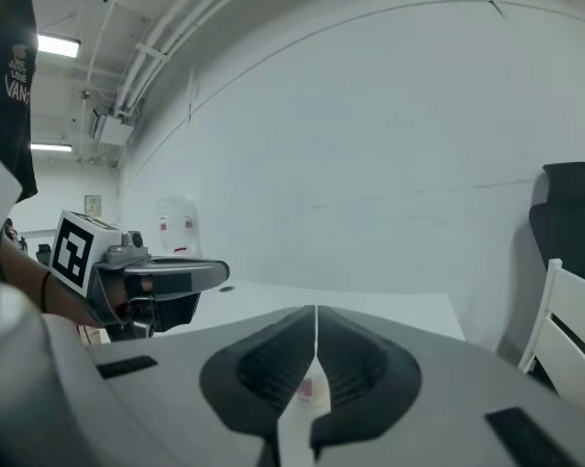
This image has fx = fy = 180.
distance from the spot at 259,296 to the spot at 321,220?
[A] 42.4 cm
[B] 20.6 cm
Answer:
A
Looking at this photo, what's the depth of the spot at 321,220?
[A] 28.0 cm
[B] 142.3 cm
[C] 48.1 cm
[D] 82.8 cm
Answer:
D
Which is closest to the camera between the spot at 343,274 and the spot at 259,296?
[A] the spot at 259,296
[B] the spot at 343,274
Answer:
A
